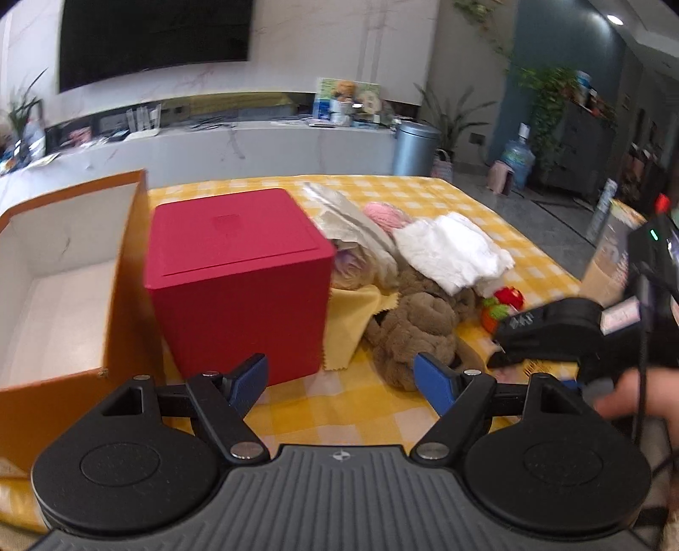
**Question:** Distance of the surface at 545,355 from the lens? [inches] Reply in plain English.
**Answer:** In this image, the depth of the surface at 545,355 is roughly 6.5 in.

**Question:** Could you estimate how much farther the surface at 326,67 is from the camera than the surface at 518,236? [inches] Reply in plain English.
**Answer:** Subtracting the depth of the surface at 518,236 from that of the surface at 326,67 gives 40.3 in.

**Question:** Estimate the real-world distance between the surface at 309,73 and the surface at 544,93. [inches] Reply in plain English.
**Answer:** The real-world distance between the surface at 309,73 and the surface at 544,93 is approximately 74.2 in.

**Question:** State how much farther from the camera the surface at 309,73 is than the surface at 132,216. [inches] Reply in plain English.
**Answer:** The depth gap between the surface at 132,216 and the farther surface at 309,73 is 52.2 in.

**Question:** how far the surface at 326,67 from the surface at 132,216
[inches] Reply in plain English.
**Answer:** A straight line from the surface at 326,67 to the surface at 132,216 would be 70.7 in long.

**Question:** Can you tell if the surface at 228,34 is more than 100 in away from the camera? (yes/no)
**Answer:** no

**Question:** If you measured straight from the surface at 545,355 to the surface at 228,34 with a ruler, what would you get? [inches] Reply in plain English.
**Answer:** Straight-line distance, the surface at 545,355 to the surface at 228,34: 71.0 in.

